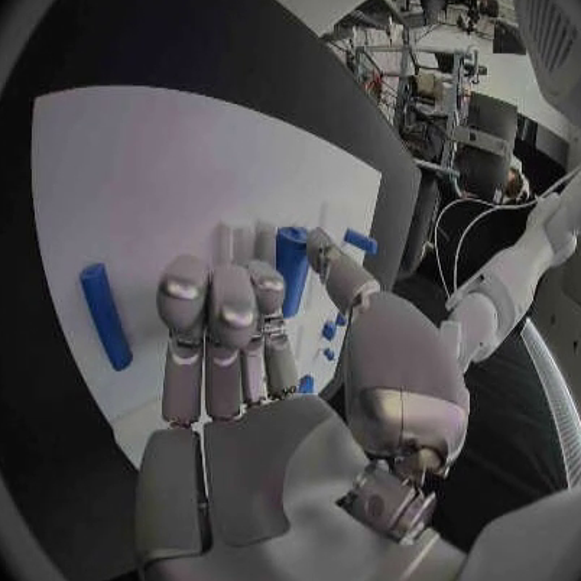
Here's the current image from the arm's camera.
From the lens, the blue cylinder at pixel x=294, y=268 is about 0.151 m away.
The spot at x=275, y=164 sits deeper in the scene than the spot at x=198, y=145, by 0.042 m.
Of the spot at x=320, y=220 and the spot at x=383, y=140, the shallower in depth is the spot at x=320, y=220.
